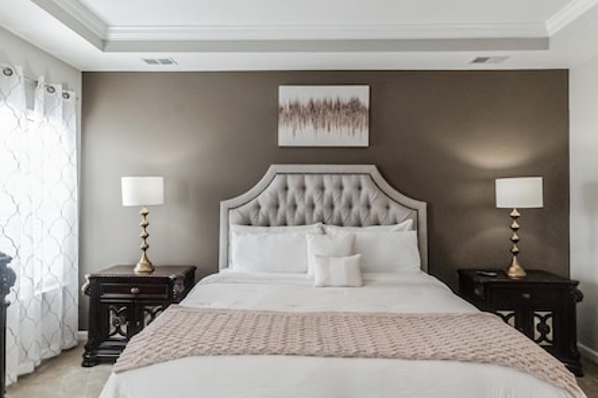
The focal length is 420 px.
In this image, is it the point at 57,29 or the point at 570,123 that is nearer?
the point at 57,29

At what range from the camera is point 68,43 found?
10.7 ft

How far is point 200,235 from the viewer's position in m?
3.95

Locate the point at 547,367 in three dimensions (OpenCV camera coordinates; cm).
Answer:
(102, 69, 171)

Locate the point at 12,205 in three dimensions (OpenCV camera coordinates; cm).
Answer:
(-208, 5, 303)

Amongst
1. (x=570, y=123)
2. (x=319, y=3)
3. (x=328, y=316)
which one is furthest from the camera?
(x=570, y=123)

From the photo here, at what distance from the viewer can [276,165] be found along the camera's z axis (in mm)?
3863

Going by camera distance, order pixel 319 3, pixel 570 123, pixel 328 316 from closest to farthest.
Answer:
pixel 328 316, pixel 319 3, pixel 570 123

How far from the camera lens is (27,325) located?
10.4ft

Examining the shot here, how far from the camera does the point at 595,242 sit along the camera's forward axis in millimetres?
3539

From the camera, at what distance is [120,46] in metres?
3.44

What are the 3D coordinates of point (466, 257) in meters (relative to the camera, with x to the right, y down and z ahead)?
(1.55, 0.54, 3.86)

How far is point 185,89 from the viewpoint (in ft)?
12.9

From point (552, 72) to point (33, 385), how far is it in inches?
198

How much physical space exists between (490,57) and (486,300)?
2020mm

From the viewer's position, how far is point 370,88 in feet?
12.8

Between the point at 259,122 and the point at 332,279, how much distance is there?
1.73 metres

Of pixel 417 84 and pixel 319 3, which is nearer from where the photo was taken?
pixel 319 3

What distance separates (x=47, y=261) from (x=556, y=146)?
182 inches

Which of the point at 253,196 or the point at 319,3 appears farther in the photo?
the point at 253,196

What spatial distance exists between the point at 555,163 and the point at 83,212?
4.47 meters

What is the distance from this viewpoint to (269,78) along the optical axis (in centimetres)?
393

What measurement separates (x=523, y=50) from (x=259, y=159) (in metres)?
2.43
